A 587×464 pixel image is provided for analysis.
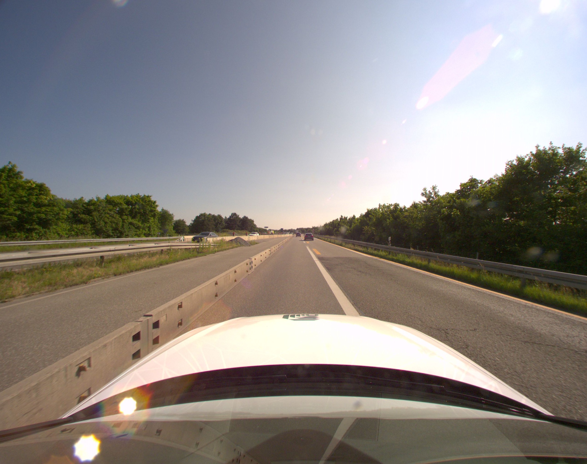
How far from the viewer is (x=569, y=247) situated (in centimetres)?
793

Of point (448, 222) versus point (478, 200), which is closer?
point (478, 200)

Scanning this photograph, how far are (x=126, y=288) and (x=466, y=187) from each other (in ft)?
66.7

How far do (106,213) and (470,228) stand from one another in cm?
4790

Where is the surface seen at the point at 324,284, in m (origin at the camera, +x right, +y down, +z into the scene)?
(0.79, 1.53, 6.37)

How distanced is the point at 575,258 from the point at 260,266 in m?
11.9

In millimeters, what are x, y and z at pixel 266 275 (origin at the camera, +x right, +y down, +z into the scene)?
(-1110, 1564, 7810)

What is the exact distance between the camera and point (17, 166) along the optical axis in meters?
21.8

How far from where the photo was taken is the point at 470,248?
13.3 meters

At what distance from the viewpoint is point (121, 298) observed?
5.13 meters

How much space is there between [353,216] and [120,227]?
144ft

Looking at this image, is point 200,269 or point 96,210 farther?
point 96,210

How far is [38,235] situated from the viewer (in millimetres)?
23311

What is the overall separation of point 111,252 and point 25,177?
25.3 meters

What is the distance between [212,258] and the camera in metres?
13.2

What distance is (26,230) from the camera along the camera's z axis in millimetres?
24343

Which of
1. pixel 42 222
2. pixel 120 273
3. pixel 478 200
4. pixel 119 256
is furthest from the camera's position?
pixel 42 222

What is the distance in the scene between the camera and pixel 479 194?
13925 mm

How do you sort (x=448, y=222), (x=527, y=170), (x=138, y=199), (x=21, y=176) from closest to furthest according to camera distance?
1. (x=527, y=170)
2. (x=448, y=222)
3. (x=21, y=176)
4. (x=138, y=199)

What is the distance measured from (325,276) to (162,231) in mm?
56103

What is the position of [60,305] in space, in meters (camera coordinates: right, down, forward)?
(-5.00, 1.56, 4.62)

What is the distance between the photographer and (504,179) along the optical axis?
37.1ft

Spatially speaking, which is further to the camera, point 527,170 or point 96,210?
point 96,210
